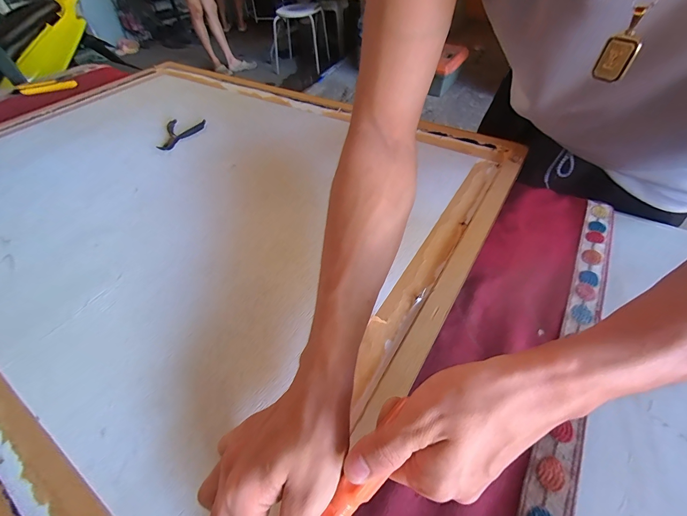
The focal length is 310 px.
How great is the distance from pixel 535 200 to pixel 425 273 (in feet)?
0.73

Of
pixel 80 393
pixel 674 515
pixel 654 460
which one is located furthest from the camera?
pixel 80 393

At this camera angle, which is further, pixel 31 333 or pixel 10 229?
pixel 10 229

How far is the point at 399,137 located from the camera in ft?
0.90

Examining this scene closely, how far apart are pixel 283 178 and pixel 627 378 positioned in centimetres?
43.8

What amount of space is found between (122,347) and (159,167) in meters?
0.32

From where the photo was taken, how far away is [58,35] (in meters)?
1.47

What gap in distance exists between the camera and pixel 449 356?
0.31 metres

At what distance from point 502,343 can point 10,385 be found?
471mm

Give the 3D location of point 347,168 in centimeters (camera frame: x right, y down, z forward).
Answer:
(0.4, -7.9, 27.3)

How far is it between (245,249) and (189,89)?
0.55 m

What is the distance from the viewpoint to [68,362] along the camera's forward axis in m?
0.29

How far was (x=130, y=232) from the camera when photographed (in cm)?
39.9

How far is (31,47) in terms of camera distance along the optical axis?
141.4 cm

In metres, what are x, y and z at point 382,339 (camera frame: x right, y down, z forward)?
(0.039, 0.080, 0.303)

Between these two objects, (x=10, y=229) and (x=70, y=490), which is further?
(x=10, y=229)

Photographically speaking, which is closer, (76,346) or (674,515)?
(674,515)

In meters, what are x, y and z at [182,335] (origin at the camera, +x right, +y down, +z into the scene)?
(-0.162, 0.078, 0.309)

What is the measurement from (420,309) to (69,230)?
0.46 meters

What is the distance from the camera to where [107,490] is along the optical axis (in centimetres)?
22.9

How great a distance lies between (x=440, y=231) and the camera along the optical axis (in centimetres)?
39.4

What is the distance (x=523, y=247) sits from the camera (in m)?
0.39

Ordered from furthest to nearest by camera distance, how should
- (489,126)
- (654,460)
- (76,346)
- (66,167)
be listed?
(489,126), (66,167), (76,346), (654,460)
